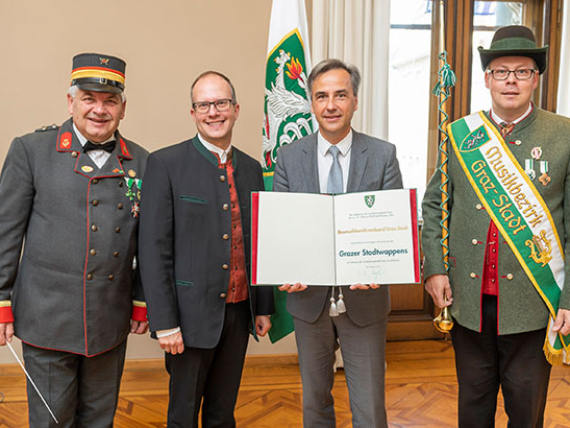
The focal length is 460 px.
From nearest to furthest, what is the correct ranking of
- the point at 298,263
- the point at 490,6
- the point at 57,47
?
1. the point at 298,263
2. the point at 57,47
3. the point at 490,6

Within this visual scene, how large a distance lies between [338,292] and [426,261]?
14.8 inches

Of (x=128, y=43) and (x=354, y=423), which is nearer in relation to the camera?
(x=354, y=423)

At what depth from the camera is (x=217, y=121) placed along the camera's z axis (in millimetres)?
1628

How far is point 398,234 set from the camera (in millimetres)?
1491

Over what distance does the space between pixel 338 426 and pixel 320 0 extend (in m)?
2.51

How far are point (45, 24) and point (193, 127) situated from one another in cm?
108

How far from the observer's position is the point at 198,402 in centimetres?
164

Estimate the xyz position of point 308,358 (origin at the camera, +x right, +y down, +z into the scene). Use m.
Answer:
(0.09, 0.53, 1.68)

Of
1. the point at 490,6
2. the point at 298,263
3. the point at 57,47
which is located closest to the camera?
the point at 298,263

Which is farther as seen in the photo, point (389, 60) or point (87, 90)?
point (389, 60)

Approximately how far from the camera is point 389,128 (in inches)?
133

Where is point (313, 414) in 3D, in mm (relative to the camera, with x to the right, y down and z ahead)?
(104, 745, 1713)

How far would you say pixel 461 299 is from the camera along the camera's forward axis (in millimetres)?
1691

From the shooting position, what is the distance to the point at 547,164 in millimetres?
1594

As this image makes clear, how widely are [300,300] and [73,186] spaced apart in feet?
2.87

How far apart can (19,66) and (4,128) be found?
1.30 feet

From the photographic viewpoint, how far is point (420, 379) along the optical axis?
2.95 meters

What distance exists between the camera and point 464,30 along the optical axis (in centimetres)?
334

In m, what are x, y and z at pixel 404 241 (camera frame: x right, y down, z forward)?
(0.39, 0.09, 1.49)

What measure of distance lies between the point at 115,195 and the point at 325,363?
0.96 metres

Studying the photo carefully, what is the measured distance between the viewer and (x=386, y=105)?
9.86 ft

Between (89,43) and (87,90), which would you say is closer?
(87,90)
